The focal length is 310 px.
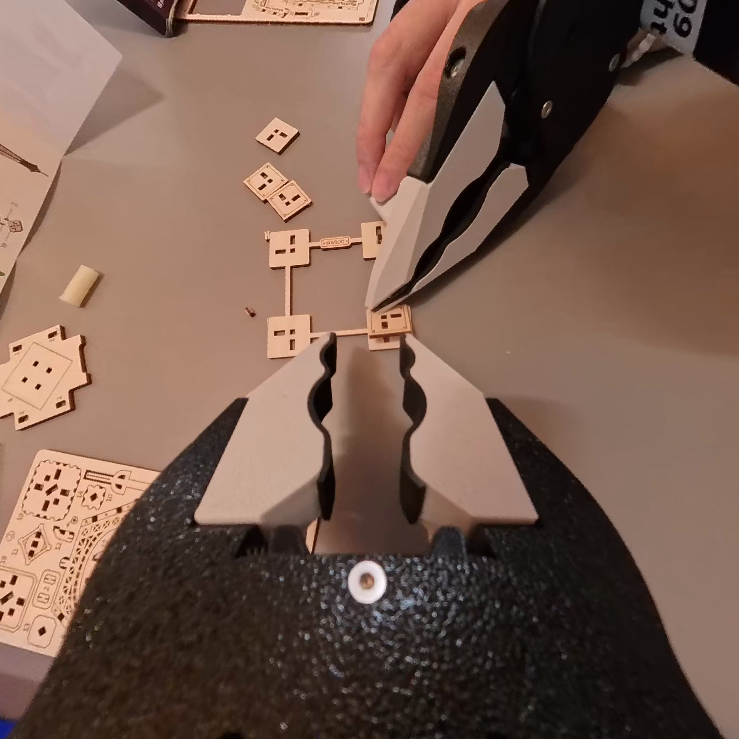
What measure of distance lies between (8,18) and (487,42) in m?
0.279

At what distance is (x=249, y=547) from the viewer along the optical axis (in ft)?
0.198

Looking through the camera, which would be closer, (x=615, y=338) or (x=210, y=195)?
(x=615, y=338)

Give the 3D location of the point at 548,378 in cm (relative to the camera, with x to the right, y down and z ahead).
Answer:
(9.6, 0.5, 16.6)

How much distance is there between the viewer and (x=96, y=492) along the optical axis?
0.168m

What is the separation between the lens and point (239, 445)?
7.9 cm

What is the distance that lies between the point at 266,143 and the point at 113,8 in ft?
0.730

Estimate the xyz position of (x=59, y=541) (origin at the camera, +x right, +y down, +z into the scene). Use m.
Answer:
(-0.163, 0.090, 0.163)

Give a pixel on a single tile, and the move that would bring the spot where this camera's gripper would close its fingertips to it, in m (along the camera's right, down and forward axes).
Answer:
(277,135), offset (-0.065, -0.150, 0.066)

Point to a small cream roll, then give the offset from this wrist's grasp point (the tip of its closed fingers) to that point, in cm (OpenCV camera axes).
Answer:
[79,286], offset (-18.3, -3.8, 4.2)

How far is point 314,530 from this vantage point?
0.153 m

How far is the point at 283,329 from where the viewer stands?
0.605ft

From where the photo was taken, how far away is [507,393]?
16.6 cm

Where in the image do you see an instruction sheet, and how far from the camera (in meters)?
(40, 80), 0.202 meters

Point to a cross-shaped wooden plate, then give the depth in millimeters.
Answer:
(40, 377), 186 millimeters

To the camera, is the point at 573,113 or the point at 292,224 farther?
the point at 292,224

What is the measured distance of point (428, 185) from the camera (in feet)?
0.424

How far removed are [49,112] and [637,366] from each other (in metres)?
0.406

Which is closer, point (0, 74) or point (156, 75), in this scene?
point (0, 74)

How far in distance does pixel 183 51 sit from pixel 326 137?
6.11 inches

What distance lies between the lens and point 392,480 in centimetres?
16.0

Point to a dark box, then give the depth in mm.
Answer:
[161, 12], 241 mm

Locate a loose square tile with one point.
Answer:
(390, 318)
